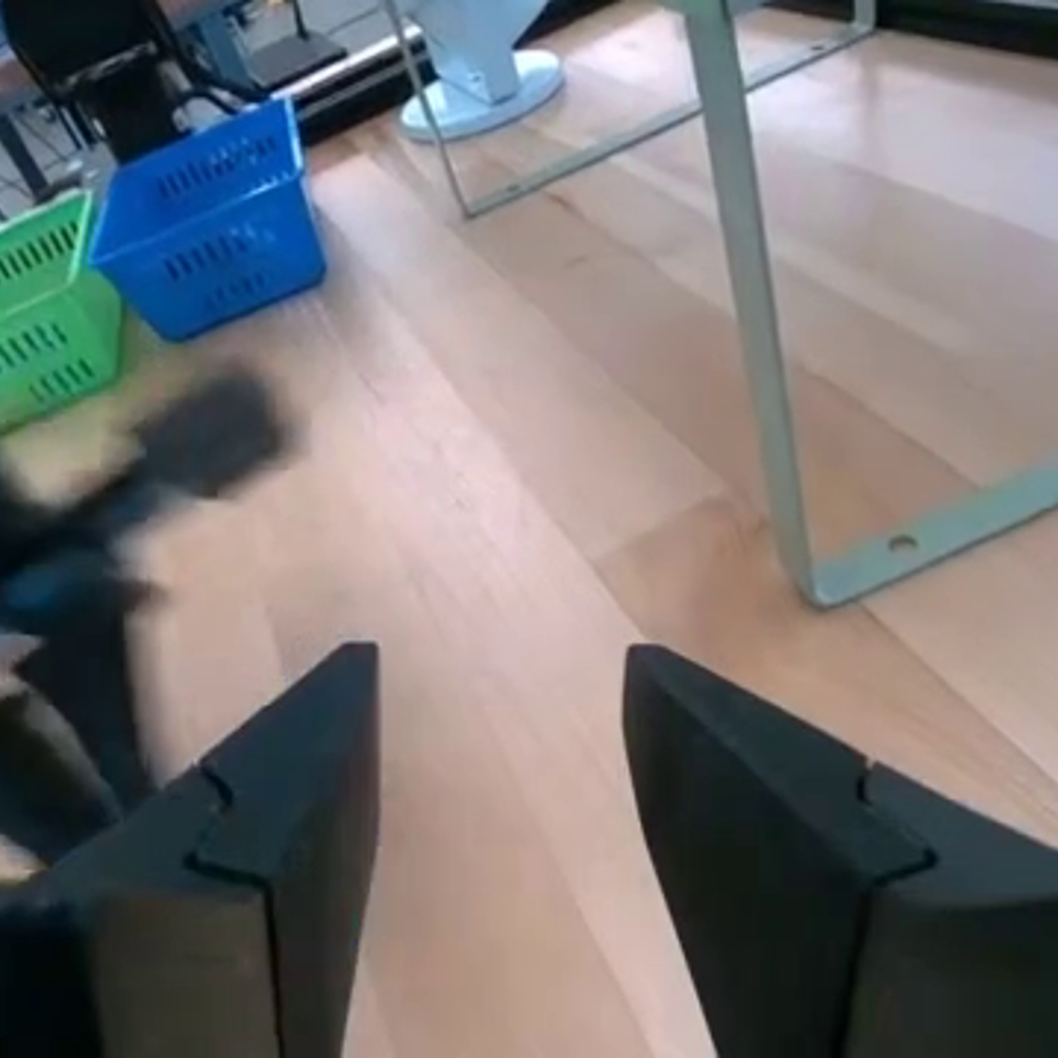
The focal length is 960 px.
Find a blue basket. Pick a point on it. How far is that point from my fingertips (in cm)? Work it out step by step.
Where the fingertips would meet: at (518, 685), depth ≈ 10.9 cm
Blue basket: at (204, 248), depth ≈ 45.3 cm
Forward = object depth - fingertip depth = 45.3 - 10.9 = 34.4 cm
Right of the fingertips ≈ -11.6 cm
Down from the fingertips ≈ -14.9 cm
Total distance = √(forward² + right² + down²) = √(34.4² + (-11.6)² + (-14.9)²) = 39.2 cm
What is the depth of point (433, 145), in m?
0.574
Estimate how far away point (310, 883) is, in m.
0.068
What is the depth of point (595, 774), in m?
0.222
